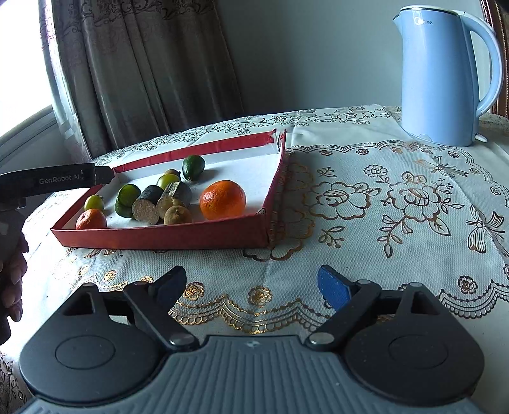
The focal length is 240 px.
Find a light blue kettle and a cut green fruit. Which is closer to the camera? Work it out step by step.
Light blue kettle: at (442, 108), depth ≈ 24.9 cm
Cut green fruit: at (193, 166), depth ≈ 31.2 cm
Compare the depths: 24.9 < 31.2
Closer to the camera: light blue kettle
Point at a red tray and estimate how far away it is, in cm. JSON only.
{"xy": [248, 160], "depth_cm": 33.2}
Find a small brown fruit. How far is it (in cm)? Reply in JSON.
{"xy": [177, 214], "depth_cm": 21.9}
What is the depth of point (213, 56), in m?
1.045
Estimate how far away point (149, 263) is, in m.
0.209
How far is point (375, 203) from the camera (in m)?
0.206
